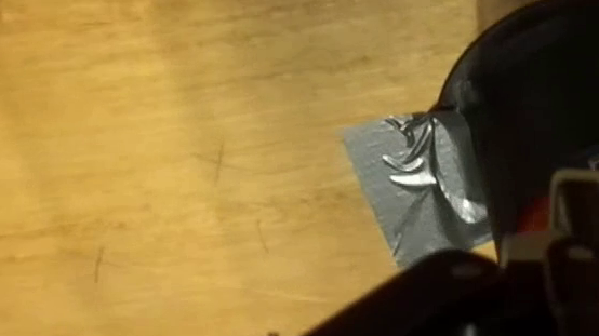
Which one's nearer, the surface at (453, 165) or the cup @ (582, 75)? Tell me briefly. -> The cup @ (582, 75) is closer.
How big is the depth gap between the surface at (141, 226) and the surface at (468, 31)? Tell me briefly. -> Approximately 6 cm.
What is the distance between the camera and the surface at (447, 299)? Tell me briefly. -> 11 cm, roughly.
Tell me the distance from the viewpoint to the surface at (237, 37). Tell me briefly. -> The depth is 27 cm.
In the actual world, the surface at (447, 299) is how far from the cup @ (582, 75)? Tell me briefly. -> Estimated: 14 cm.
